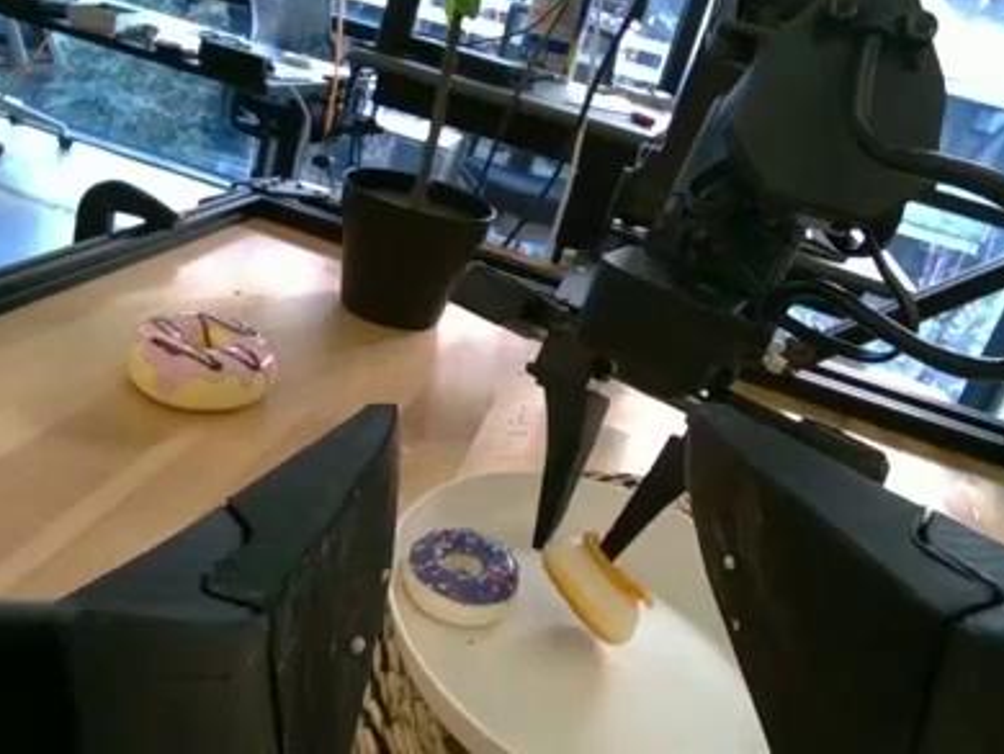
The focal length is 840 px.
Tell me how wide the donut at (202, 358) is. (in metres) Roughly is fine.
0.07 m
